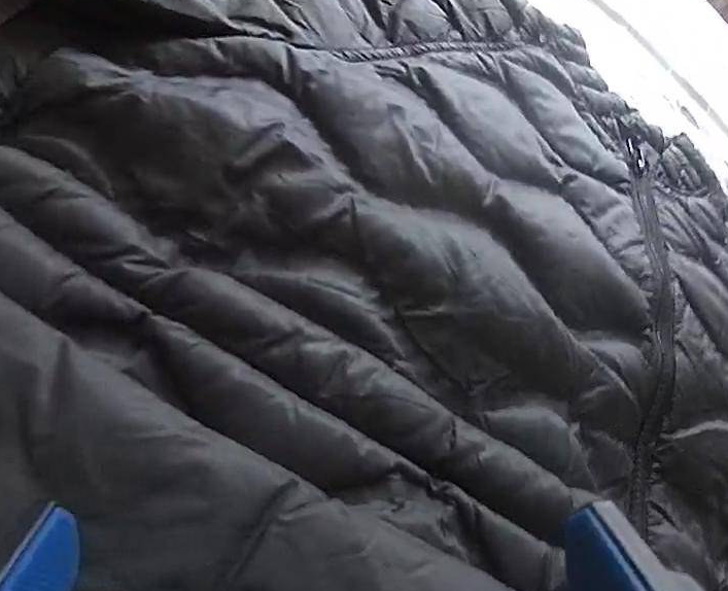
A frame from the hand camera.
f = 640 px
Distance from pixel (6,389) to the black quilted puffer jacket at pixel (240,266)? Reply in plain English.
The vector from the black quilted puffer jacket at pixel (240,266) to pixel (6,389) has a length of 7.4 centimeters.
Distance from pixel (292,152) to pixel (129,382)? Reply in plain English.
The vector from pixel (129,382) to pixel (292,152) has a length of 8.6 centimeters.
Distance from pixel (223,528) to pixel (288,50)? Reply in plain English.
The vector from pixel (288,50) to pixel (223,528) has a length of 15.6 centimeters.
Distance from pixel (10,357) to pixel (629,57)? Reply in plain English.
The vector from pixel (629,57) to pixel (10,357) has a length of 56.3 centimeters.
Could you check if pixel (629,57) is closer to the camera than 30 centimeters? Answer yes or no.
No.
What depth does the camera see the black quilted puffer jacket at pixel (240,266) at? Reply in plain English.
The black quilted puffer jacket at pixel (240,266) sits 17.6 centimeters from the camera.
